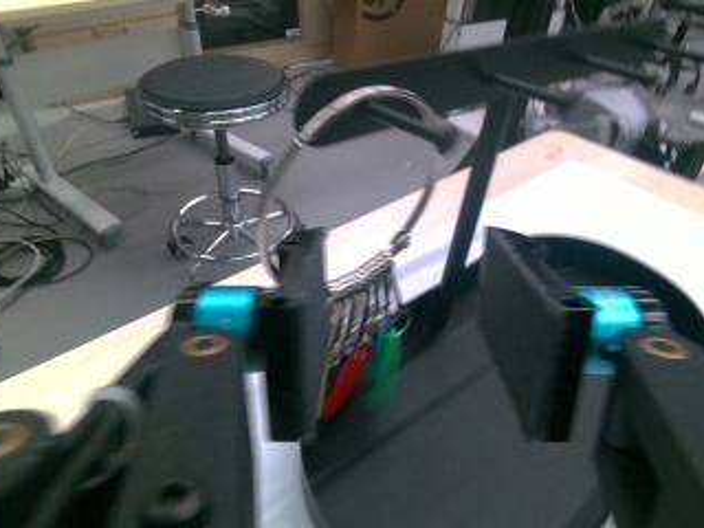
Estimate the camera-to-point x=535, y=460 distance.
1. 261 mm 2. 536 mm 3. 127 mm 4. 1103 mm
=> 1
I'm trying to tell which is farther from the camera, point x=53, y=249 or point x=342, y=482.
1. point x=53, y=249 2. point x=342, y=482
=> 1
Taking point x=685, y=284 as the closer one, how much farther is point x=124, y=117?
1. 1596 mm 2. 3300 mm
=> 1
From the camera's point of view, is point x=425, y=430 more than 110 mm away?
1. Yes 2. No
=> 1
